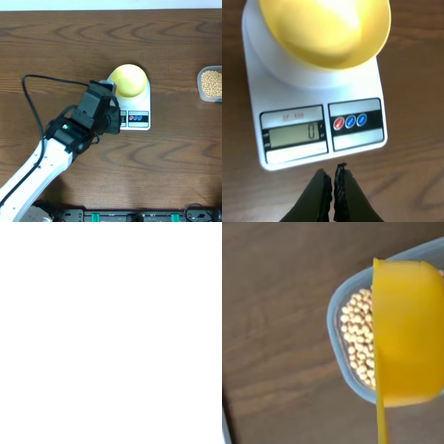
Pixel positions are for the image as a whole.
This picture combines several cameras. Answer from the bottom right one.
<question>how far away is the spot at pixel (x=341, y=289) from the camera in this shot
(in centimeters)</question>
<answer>approx. 32.4 cm</answer>
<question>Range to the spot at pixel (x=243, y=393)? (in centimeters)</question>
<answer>approx. 41.2 cm</answer>
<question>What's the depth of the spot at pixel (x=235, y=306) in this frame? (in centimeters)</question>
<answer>approx. 44.5 cm</answer>
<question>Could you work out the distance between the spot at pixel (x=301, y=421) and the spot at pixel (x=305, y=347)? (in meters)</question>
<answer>approx. 0.078 m</answer>
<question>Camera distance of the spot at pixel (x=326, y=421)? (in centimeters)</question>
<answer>approx. 37.3 cm</answer>
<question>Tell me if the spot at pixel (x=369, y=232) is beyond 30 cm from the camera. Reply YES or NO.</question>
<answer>YES</answer>
